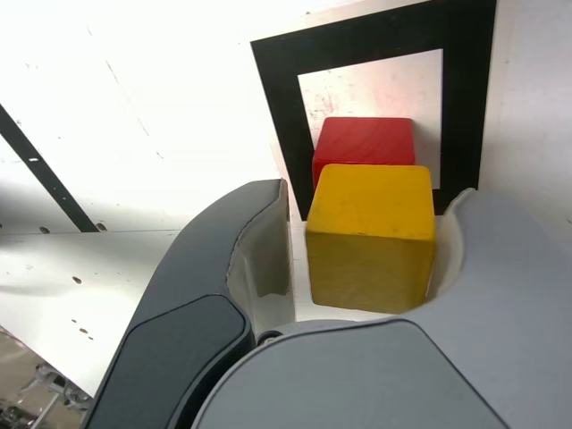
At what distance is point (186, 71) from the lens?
0.563 feet

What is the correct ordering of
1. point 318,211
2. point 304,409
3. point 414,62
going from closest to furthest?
point 304,409, point 318,211, point 414,62

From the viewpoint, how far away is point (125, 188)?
0.24m

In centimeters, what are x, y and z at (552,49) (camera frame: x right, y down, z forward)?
(10.3, -6.3, 13.2)

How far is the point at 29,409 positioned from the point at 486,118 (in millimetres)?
4663

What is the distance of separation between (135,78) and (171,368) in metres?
0.16

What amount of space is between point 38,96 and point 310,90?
162 millimetres

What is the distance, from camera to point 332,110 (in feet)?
0.55

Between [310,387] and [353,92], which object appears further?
[353,92]

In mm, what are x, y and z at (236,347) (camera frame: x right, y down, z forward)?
(-9, 25, 66)

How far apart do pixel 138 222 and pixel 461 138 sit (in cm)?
21.7

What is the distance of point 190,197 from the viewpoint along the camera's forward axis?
228 mm

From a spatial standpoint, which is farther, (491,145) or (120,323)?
(120,323)

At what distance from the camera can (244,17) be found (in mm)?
150

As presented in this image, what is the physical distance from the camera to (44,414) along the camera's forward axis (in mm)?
3333

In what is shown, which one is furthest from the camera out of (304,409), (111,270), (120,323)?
(120,323)

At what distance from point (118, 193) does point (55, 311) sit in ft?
0.82

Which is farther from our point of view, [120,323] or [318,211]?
[120,323]

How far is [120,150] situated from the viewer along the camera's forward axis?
0.22 meters

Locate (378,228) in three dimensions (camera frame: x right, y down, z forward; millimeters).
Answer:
(29, 4, 106)

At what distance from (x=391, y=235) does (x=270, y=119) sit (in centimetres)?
10.1

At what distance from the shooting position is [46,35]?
17.7 centimetres

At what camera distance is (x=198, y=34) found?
15.9cm
